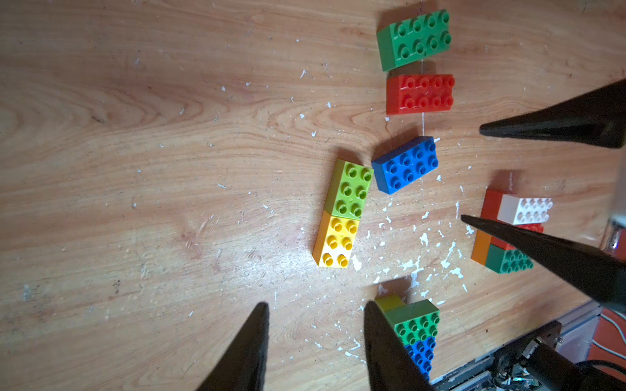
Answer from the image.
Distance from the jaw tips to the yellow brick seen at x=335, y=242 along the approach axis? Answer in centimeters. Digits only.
10.0
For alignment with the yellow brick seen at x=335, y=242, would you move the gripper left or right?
right
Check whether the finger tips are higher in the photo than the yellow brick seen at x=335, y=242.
no
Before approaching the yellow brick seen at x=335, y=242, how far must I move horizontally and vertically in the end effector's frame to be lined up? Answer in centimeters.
right 1.8; down 4.6
